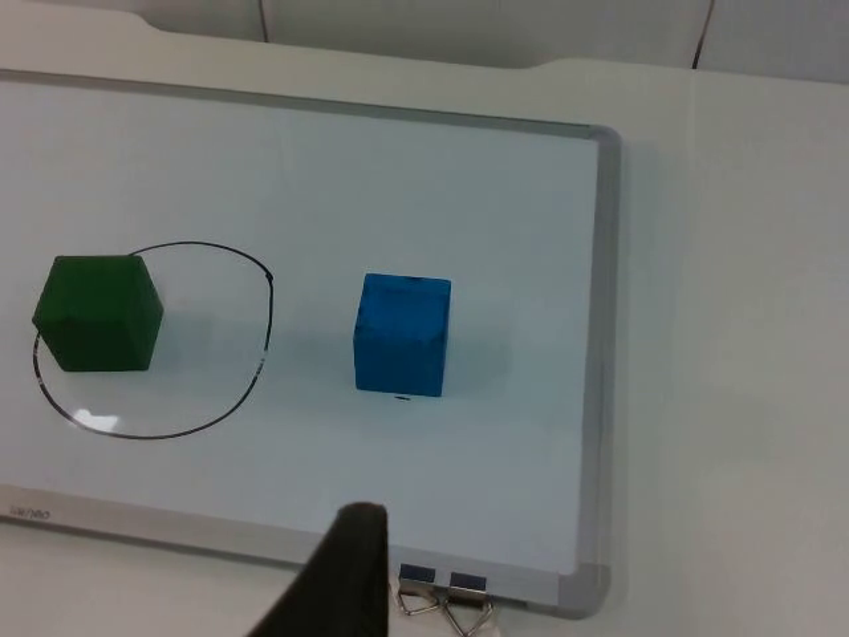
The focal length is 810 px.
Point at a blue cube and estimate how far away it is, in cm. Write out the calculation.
Pixel: (402, 317)
Opposite edges: (396, 393), (405, 277)
Apparent size = sqrt((405 - 396)^2 + (393 - 277)^2) = 116 px
True size ≈ 6.7 cm
Distance = focal length * true size / apparent size = 810 * 6.7 / 116 = 46.8 cm
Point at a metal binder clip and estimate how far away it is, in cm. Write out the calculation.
Pixel: (467, 591)
Opposite edges: (443, 605), (492, 605)
Apparent size = 492 - 443 = 49 px
True size ≈ 2.4 cm
Distance = focal length * true size / apparent size = 810 * 2.4 / 49 = 39.7 cm
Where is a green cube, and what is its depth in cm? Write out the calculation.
Pixel: (98, 312)
Opposite edges: (35, 313), (162, 313)
Apparent size = 162 - 35 = 127 px
True size ≈ 7.4 cm
Distance = focal length * true size / apparent size = 810 * 7.4 / 127 = 47.2 cm
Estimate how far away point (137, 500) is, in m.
0.427
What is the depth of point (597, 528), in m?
0.415
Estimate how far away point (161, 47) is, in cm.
72.7
